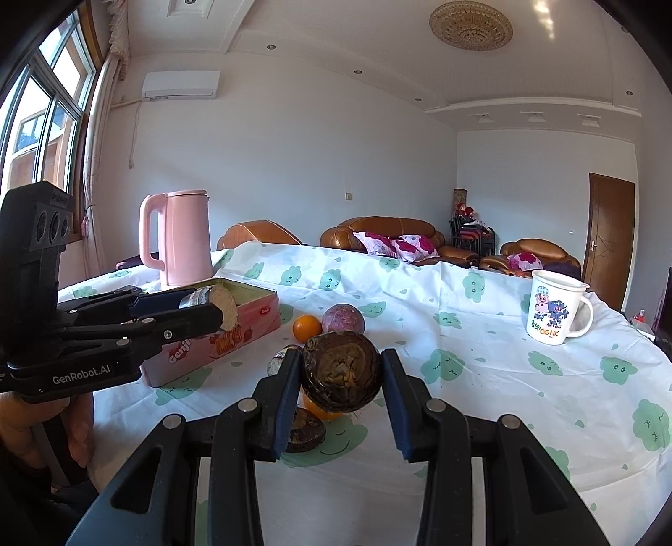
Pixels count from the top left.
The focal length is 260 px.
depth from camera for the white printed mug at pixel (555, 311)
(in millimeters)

274 mm

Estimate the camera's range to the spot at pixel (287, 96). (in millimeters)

2276 mm

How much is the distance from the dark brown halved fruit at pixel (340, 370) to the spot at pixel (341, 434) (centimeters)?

10.0 cm

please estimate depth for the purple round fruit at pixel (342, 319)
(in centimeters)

28.3 cm

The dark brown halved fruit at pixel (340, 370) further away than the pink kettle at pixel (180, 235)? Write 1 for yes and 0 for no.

0

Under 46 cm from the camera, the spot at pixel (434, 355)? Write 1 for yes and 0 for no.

1

